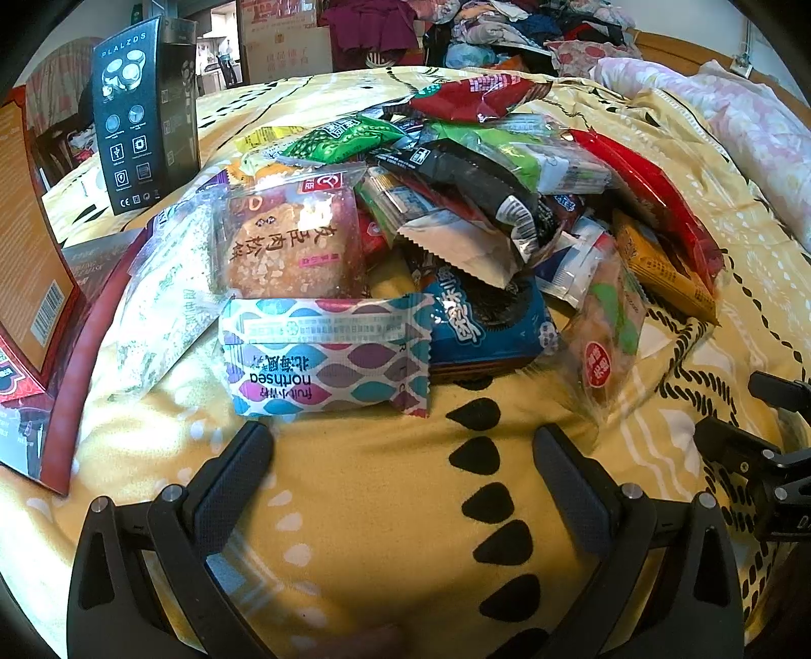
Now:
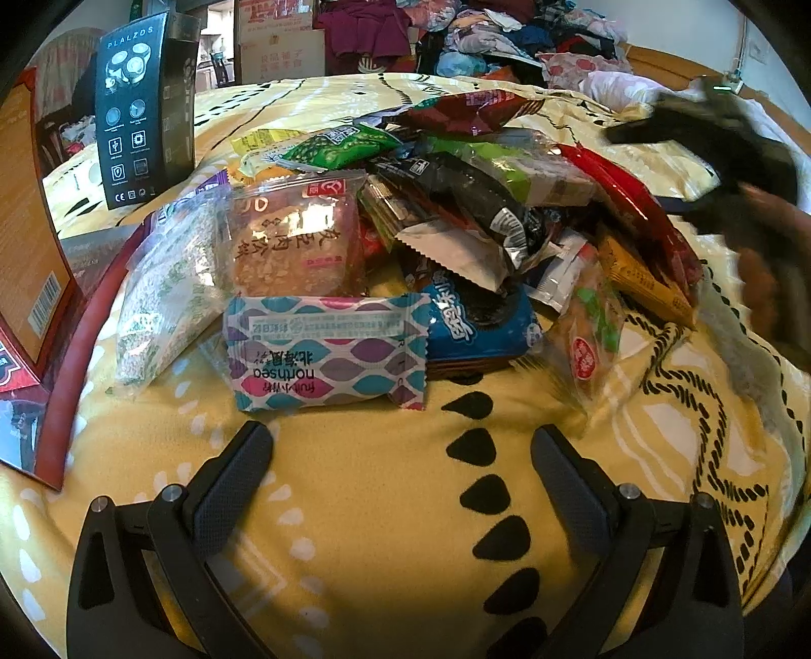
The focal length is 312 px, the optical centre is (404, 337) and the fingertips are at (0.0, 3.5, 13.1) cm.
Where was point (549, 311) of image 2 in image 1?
[565, 307]
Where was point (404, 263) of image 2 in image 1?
[409, 259]
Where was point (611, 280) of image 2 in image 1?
[630, 272]
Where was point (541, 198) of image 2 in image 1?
[552, 186]
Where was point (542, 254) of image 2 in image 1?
[555, 245]
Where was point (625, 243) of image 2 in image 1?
[644, 232]
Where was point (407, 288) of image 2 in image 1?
[414, 284]
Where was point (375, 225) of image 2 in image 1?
[377, 219]
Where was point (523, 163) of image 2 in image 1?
[533, 149]
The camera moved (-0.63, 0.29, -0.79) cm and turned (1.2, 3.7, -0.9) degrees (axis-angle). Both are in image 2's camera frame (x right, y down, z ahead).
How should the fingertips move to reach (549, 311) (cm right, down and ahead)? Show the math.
Match in image 1: (565, 307)
Lens distortion: too large to triangulate
Depth by eye ≈ 14.2 cm
Right of the camera ≈ 7.2 cm
Down from the camera ≈ -1.3 cm
Offset = (right, down, depth) − fingertips = (7.2, -1.3, 14.2) − (0.0, 3.5, 13.1) = (7.2, -4.8, 1.1) cm
Would closing now pinch that exact spot? no
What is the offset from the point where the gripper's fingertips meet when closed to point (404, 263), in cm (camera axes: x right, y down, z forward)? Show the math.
Match in image 1: (409, 259)
Lens distortion: small
With the camera's turn undone = (409, 259) rotated by (-1.2, -3.7, 0.9) degrees = (390, 266)
Parallax in x = 390 − 404 = -14 px
Pixels from centre = 390 − 404 = -14 px
Depth = (focal length × move right − pixels from centre × move ahead) / parallax = (312 × (-0.63) − (-14) × (-0.79)) / (-14) = (-196.56 − 11.06) / (-14) = -207.62 / (-14) = 14.8 cm
Right of the camera = (x − centre x) × depth / focal length = (404 − 404) × 14.8 / 312 = 0.0 cm
Down from the camera = (y − centre y) × depth / focal length = (263 − 337) × 14.8 / 312 = -3.5 cm
Offset = (right, down, depth) − fingertips = (0.0, -3.5, 14.8) − (0.0, 3.5, 13.1) = (0.0, -7.0, 1.7) cm
Would closing now pinch that exact spot? no
